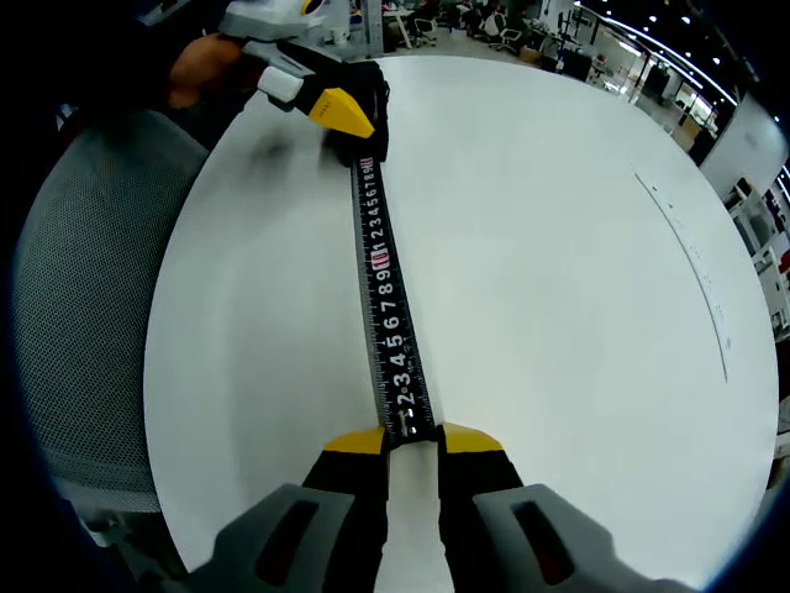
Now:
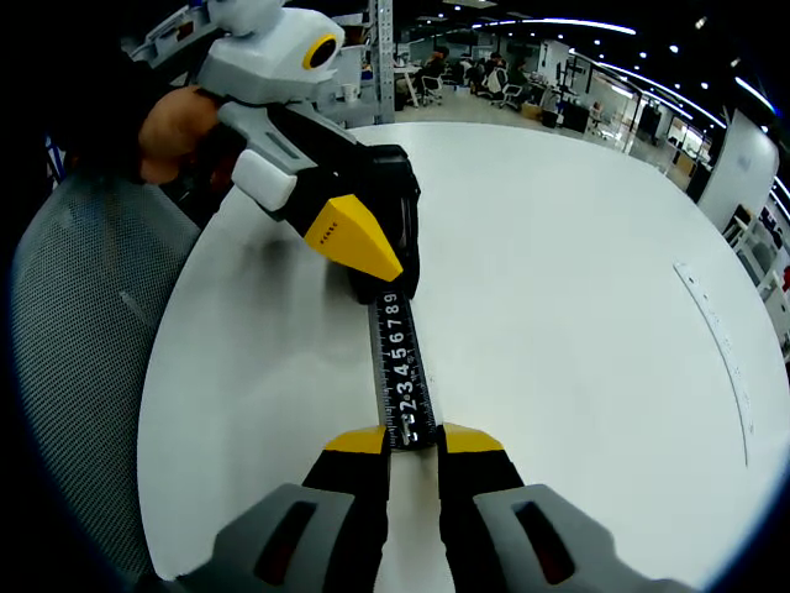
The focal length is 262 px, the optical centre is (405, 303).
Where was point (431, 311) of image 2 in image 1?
[399, 174]
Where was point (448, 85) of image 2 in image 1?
[443, 28]
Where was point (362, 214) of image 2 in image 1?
[346, 97]
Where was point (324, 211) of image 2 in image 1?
[321, 96]
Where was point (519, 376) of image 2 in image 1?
[468, 214]
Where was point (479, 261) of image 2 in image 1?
[441, 145]
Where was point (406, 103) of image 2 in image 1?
[399, 44]
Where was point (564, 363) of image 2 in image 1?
[510, 211]
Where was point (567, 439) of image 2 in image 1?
[513, 264]
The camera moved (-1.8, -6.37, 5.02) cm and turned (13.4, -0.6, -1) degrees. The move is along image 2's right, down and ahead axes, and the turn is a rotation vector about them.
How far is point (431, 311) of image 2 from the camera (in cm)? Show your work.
Match in image 1: (399, 174)
Lens distortion: too large to triangulate
Depth by eye ~ 16.9 cm
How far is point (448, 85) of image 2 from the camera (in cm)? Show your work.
Match in image 1: (443, 28)
Lens distortion: too large to triangulate
Depth by eye ~ 397.2 cm
